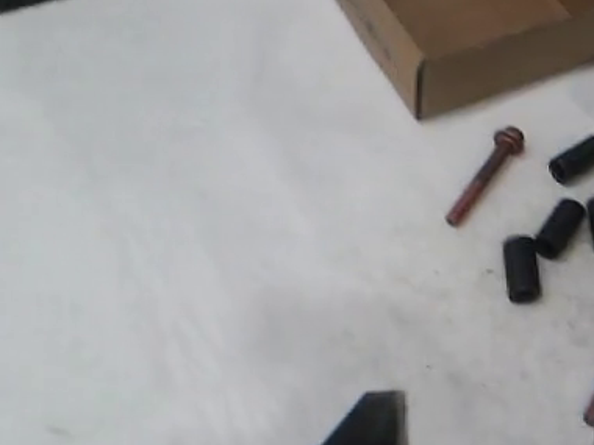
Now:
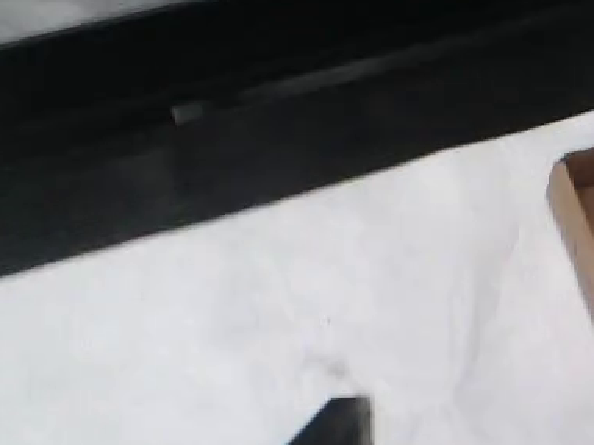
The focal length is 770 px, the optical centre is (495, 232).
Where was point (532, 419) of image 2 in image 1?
[321, 118]
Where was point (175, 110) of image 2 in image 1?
out of view
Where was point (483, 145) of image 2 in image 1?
out of view
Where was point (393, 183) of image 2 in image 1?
out of view
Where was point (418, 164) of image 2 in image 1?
out of view
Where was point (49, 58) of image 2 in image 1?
out of view
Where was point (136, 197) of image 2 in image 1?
out of view
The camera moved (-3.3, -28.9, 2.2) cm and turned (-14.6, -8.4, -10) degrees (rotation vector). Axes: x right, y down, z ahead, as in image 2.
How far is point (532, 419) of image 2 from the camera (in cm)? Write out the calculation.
Match in image 1: (321, 118)
Lens distortion: small
Without the rotation = (321, 118) rotated by (14.6, 8.4, 10) degrees = (469, -111)
Parallax in y = -111 - 419 = -530 px
Pixels from centre = -111 - 232 = -343 px
Depth = (focal length * move down - pixels from centre * move ahead) / parallax = (770 * (-28.9) - (-343) * 2.2) / (-530) = (-22253 - (-754.6)) / (-530) = -21498.4 / (-530) = 40.6 cm
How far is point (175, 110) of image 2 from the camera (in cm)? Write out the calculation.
Match in image 1: out of view, so can't triangulate
Estimated depth ~ 45.1 cm
